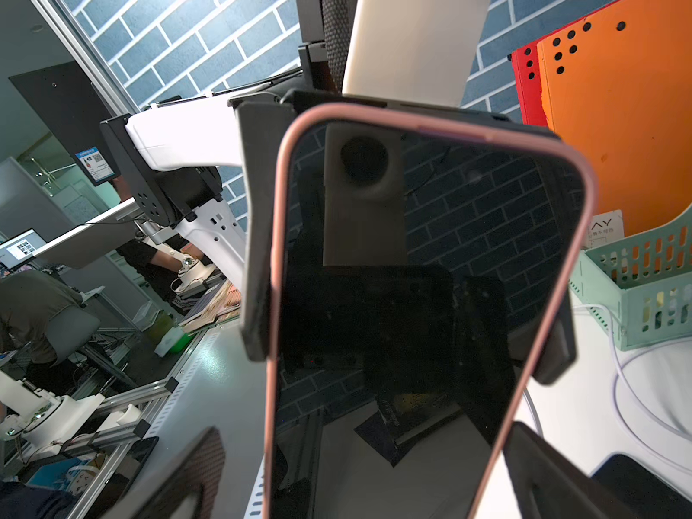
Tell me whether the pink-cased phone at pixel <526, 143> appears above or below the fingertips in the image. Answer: above
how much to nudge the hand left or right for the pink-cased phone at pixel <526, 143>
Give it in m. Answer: right 0.036 metres
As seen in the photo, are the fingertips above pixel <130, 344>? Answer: no
